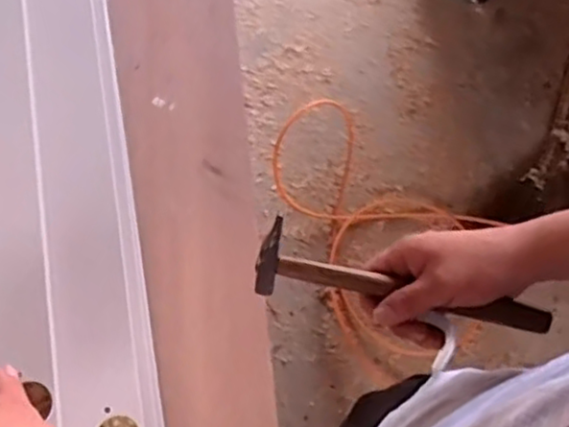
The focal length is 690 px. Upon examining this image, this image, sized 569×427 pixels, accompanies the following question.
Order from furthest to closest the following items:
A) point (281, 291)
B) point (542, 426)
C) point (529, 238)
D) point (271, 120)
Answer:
1. point (271, 120)
2. point (281, 291)
3. point (529, 238)
4. point (542, 426)

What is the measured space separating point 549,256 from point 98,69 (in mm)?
456

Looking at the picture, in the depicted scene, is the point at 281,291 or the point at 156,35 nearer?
the point at 156,35

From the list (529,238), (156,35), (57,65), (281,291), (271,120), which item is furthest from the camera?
(271,120)

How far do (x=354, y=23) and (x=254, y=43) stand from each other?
0.270m

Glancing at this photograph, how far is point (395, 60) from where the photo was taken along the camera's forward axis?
1742 millimetres

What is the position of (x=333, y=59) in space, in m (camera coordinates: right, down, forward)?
(0.120, -0.378, 1.704)

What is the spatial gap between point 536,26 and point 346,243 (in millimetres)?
822

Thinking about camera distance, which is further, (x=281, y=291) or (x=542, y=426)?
(x=281, y=291)

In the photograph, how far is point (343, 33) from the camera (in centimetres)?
174.5

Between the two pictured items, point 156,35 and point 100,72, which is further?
point 156,35

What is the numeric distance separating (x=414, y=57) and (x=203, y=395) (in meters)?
1.299

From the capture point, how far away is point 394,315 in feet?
1.817

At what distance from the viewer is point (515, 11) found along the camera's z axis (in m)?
1.839

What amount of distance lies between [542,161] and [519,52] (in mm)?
318

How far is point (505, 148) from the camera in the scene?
5.682 ft

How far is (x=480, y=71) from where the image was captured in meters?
1.796

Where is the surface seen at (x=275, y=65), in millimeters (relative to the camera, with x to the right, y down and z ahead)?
(-21, -360, 1681)

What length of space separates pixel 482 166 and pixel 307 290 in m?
0.550

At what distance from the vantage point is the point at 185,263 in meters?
0.714

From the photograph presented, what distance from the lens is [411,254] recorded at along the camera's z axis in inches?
21.72

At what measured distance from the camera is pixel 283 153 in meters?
1.587

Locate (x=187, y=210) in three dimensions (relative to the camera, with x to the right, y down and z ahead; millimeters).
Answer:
(-102, -3, 726)
